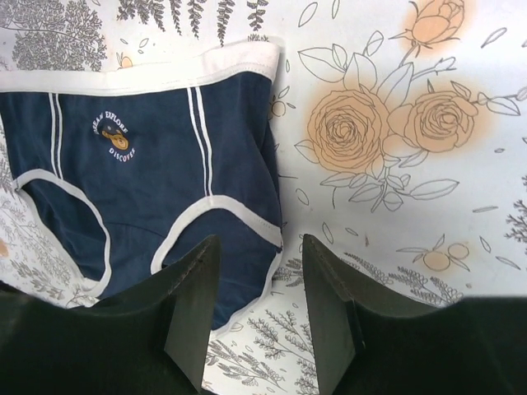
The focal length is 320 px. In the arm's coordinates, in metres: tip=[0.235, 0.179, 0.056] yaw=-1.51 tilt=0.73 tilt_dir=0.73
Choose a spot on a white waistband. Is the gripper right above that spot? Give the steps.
White waistband: pixel (257, 57)
Where the gripper would land: (284, 224)
Error right in the image ≈ -0.024 m
Error up in the image ≈ 0.083 m
Image right, in the arm's axes = (cos(yaw), sin(yaw)) = (cos(-1.51), sin(-1.51)) = (0.061, -0.998)
Image up, in the arm's axes = (-sin(yaw), cos(yaw)) = (0.998, 0.061)
Move = error right × image right + error up × image up = -0.024 × (0.061, -0.998) + 0.083 × (0.998, 0.061) = (0.081, 0.029) m
Goal = tip + move = (0.235, 0.179) + (0.081, 0.029) = (0.316, 0.208) m
Distance to move = √(0.081² + 0.029²) = 0.086 m
Lined up (within 0.02 m)? 0.086 ≥ 0.02, so no
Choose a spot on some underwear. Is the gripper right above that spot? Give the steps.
Underwear: pixel (142, 160)
Where the gripper would land: (284, 224)
Error right in the image ≈ -0.118 m
Error up in the image ≈ 0.019 m
Image right, in the arm's axes = (cos(yaw), sin(yaw)) = (cos(-1.51), sin(-1.51)) = (0.061, -0.998)
Image up, in the arm's axes = (-sin(yaw), cos(yaw)) = (0.998, 0.061)
Move = error right × image right + error up × image up = -0.118 × (0.061, -0.998) + 0.019 × (0.998, 0.061) = (0.012, 0.119) m
Goal = tip + move = (0.235, 0.179) + (0.012, 0.119) = (0.247, 0.298) m
Distance to move = √(0.012² + 0.119²) = 0.120 m
Lined up (within 0.02 m)? 0.120 ≥ 0.02, so no
